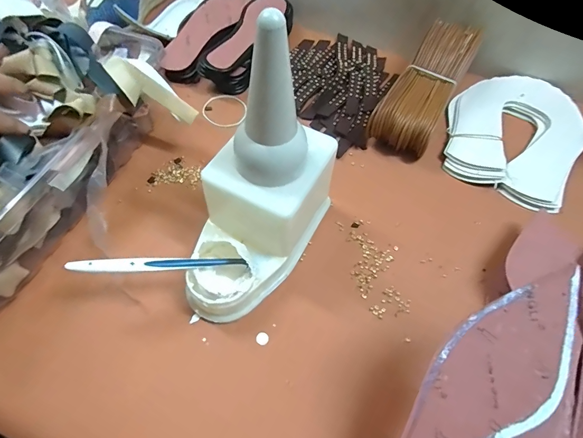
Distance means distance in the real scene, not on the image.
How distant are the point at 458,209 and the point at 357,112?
20.0 cm

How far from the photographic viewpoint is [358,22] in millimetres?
609

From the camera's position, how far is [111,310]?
0.37 meters

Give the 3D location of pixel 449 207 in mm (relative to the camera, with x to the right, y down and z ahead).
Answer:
(202, -15, 452)

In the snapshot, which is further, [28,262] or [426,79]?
[426,79]

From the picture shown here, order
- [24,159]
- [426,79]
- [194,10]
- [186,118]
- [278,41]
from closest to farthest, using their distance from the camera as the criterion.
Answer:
[278,41], [24,159], [186,118], [426,79], [194,10]

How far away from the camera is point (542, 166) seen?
0.48 m

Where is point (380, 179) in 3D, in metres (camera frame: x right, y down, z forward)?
(0.120, -0.054, 0.476)

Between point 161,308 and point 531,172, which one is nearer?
point 161,308

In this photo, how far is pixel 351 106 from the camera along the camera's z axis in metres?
0.53

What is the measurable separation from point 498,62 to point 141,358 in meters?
0.66

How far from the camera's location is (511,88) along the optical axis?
1.832 ft

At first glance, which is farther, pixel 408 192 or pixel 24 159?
pixel 408 192

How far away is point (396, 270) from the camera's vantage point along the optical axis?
403mm

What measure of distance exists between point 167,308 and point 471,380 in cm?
29.0

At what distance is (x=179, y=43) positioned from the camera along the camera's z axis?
562 millimetres

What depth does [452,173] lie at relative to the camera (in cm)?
48.1

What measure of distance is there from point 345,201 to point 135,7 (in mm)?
490

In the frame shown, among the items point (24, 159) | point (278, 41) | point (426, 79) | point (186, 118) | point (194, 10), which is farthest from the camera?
point (194, 10)

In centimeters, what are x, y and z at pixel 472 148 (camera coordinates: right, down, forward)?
(24.6, -9.6, 48.0)

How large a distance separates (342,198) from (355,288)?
0.12 metres

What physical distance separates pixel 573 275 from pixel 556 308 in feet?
0.09

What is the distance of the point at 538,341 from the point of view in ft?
0.83
